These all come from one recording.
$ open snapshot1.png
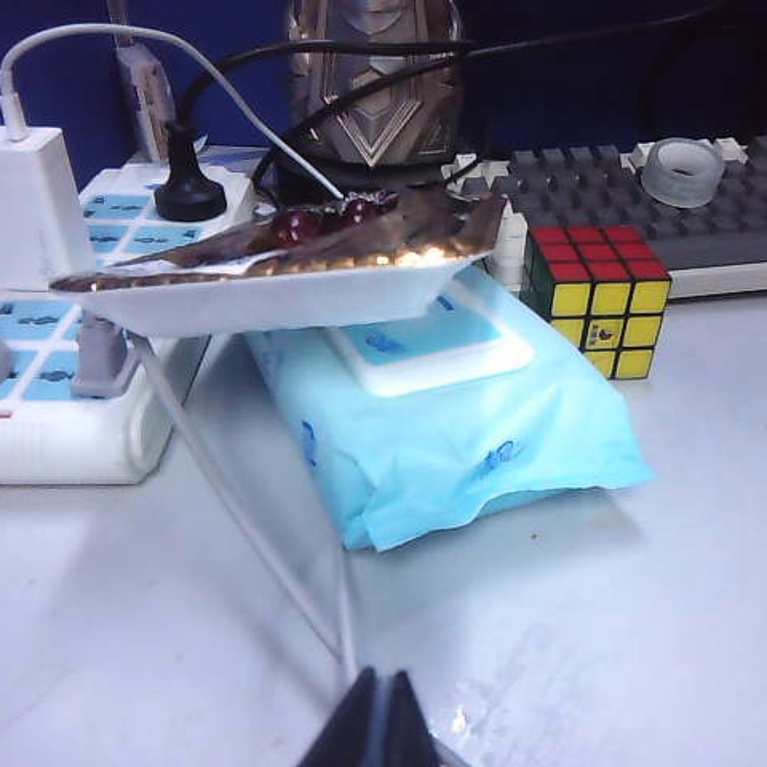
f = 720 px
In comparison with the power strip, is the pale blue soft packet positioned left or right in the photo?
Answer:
right
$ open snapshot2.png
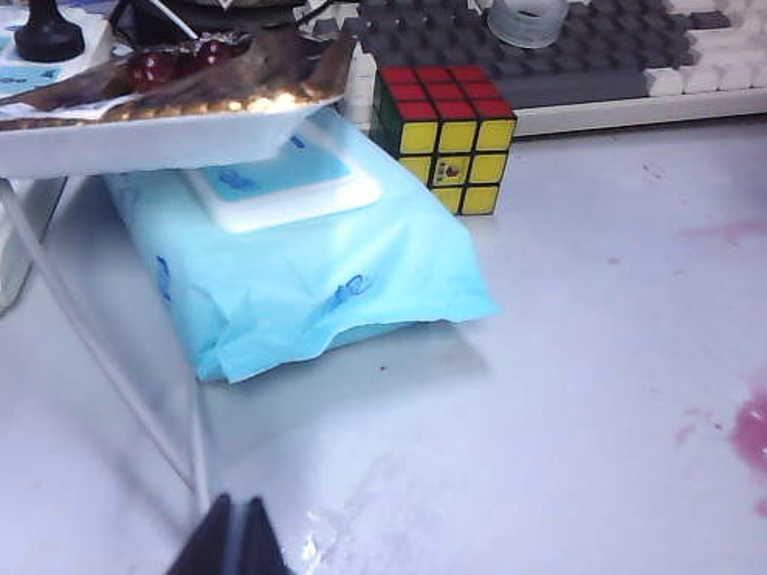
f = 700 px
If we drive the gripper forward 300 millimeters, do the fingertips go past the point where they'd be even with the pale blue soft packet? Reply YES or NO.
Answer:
YES
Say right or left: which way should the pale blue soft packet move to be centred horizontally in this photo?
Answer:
right
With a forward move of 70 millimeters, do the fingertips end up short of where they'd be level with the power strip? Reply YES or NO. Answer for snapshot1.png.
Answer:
YES
